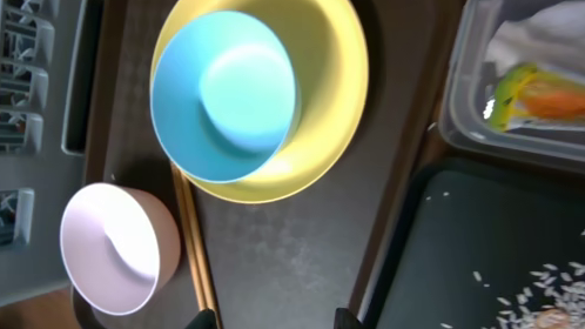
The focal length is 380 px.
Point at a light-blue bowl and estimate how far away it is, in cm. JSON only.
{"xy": [224, 101], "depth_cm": 31.9}
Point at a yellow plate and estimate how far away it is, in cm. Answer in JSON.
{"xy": [311, 19], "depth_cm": 28.3}
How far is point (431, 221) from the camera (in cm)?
27.0
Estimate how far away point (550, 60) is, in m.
0.208
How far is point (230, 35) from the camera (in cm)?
29.0
